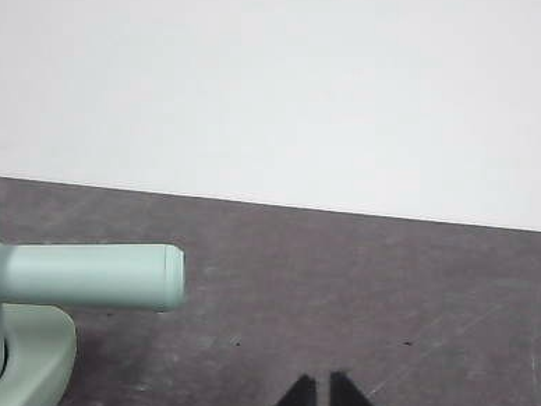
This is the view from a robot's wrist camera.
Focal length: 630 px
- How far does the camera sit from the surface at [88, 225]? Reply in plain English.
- From the look of it, the surface at [88, 225] is 65.4 cm from the camera.
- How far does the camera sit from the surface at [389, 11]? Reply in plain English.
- From the look of it, the surface at [389, 11] is 67.5 cm from the camera.
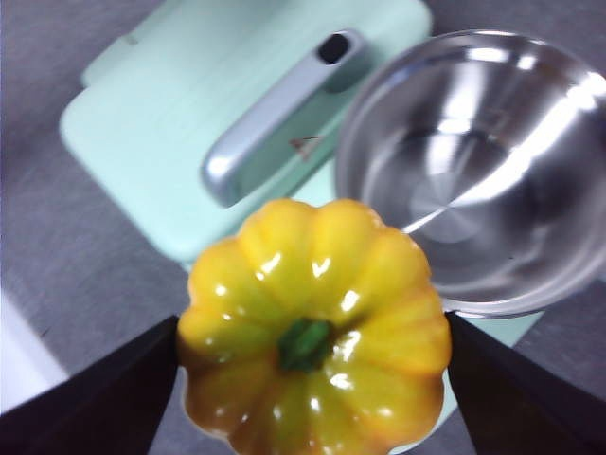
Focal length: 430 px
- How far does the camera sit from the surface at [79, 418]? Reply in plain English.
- From the look of it, the surface at [79, 418] is 7.6 cm from the camera.
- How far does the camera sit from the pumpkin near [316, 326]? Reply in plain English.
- From the look of it, the pumpkin near [316, 326] is 10.0 cm from the camera.
